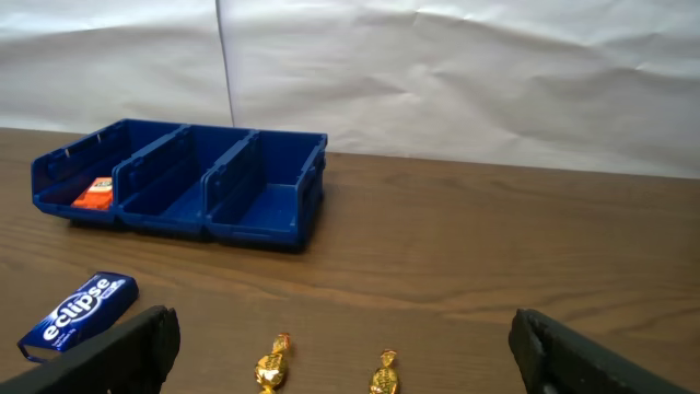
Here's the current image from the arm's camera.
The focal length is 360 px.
<question>I want to touch the dark blue mint box at x=91, y=310. How should I move, in my own frame?</question>
<answer>left 205 millimeters, down 135 millimeters, forward 128 millimeters</answer>
<question>Is the blue three-compartment tray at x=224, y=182 on the gripper's right or left side?</question>
<answer>left</answer>
<question>Advance the TCP 180 millimeters along its approach direction: would it remain short of the blue three-compartment tray? Yes or no?</question>
<answer>yes</answer>
